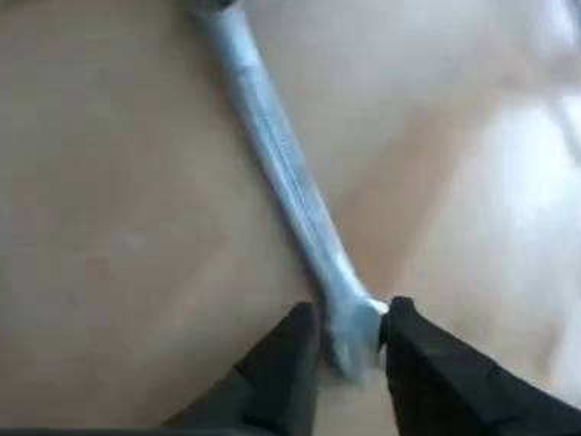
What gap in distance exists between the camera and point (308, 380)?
3.00 inches

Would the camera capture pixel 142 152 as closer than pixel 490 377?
No

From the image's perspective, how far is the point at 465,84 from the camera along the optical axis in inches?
7.49

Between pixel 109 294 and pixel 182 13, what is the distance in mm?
67

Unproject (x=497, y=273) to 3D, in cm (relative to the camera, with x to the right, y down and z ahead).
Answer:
(7.7, 2.1, 18.0)

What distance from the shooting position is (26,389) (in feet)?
0.274

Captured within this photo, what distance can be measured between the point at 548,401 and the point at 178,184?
8.0 centimetres

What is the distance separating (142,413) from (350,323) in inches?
2.14

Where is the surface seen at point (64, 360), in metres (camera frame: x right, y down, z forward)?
(-0.040, 0.025, 0.088)

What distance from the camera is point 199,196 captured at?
11.1 cm

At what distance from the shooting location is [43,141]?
3.68 inches

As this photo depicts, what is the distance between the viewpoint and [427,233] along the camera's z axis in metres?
0.159

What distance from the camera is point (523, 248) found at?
0.196 metres

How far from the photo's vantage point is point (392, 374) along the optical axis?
9.3 cm

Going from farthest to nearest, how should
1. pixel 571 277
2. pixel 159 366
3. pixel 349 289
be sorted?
pixel 571 277
pixel 349 289
pixel 159 366

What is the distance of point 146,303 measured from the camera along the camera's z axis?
9.9 cm

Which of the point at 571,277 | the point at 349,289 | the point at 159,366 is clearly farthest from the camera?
the point at 571,277

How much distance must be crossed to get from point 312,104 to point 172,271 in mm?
63

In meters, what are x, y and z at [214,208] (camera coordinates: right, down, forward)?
(-0.017, -0.002, 0.113)

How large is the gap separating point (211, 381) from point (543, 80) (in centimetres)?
21.6

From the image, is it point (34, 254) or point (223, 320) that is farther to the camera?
point (223, 320)

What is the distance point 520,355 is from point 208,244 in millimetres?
134
